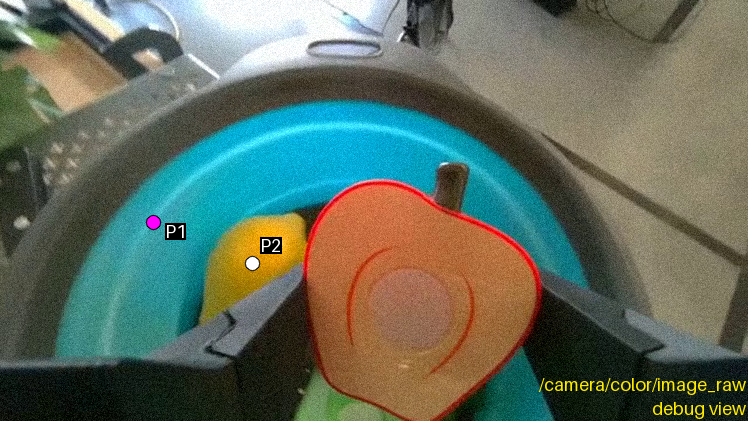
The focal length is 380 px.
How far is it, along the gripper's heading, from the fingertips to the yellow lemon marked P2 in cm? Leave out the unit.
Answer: 3.5
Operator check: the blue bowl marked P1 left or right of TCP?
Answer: left
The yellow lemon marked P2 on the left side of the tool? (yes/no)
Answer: yes
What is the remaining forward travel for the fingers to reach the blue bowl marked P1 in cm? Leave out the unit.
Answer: 4.0
